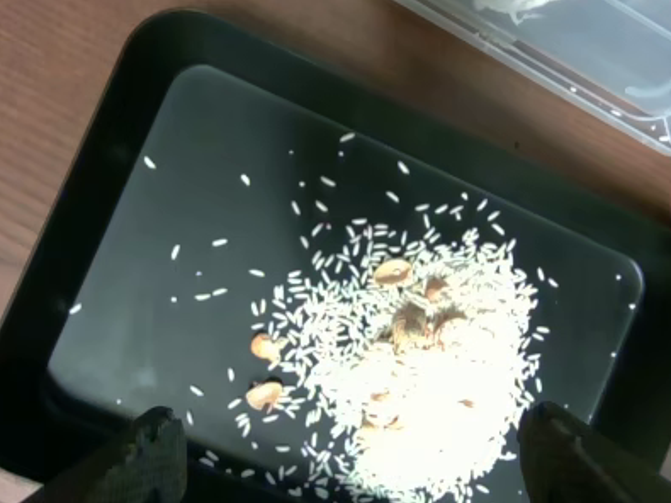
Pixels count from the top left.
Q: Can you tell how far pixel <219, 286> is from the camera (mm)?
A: 247 millimetres, roughly.
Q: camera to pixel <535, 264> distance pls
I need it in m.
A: Looks like 0.263 metres.
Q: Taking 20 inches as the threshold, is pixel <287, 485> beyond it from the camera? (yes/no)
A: no
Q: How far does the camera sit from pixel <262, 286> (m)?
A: Somewhere near 0.249 metres.
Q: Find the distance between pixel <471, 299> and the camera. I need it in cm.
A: It's about 25.6 centimetres away.
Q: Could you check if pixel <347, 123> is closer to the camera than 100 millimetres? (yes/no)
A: no
